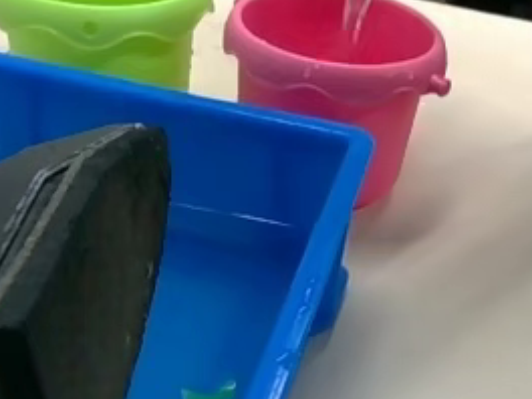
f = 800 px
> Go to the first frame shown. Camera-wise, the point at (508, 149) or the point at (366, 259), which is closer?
Between the point at (508, 149) and the point at (366, 259), the lens is nearest to the point at (366, 259).
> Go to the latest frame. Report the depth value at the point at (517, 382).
The point at (517, 382) is at a depth of 32.0 cm.
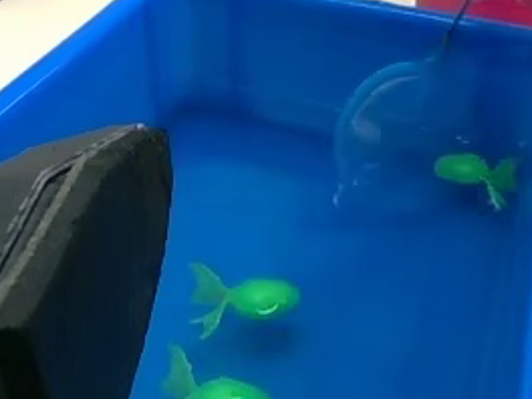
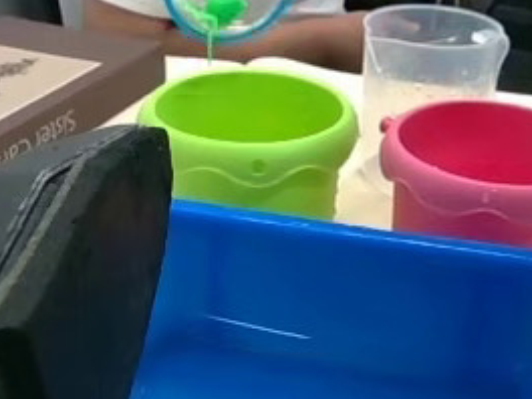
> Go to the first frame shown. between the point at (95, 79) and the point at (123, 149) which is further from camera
Comparing the point at (95, 79) with the point at (123, 149), the object at greater depth is the point at (95, 79).
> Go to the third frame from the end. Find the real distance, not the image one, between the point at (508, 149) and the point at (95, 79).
In the real scene, the point at (508, 149) and the point at (95, 79) are separated by 25.3 cm, point to point.
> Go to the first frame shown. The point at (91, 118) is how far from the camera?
The point at (91, 118) appears at a camera distance of 35.8 cm.
